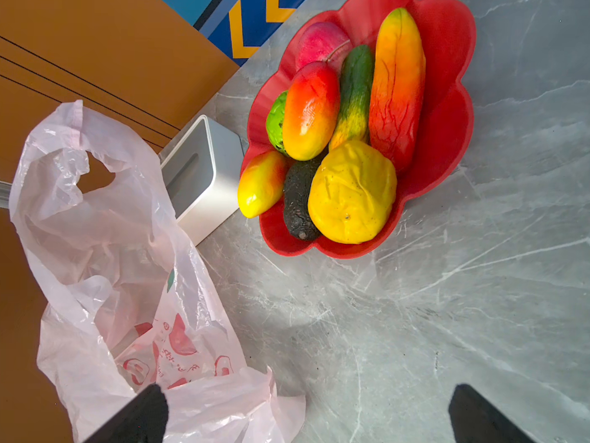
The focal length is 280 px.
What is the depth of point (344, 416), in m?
0.263
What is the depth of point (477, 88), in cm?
24.0
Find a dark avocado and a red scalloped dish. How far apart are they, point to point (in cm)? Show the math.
Dark avocado: pixel (300, 175), depth ≈ 27.3 cm
Red scalloped dish: pixel (442, 15), depth ≈ 22.1 cm
Offset in the image plane ≈ 15.6 cm
Depth offset = 27.3 − 22.1 = 5.2 cm
Straight-line distance = √(offset in the image plane² + depth offset²) = √(15.6² + 5.2²) = 16.4 cm
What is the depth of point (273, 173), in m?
0.282
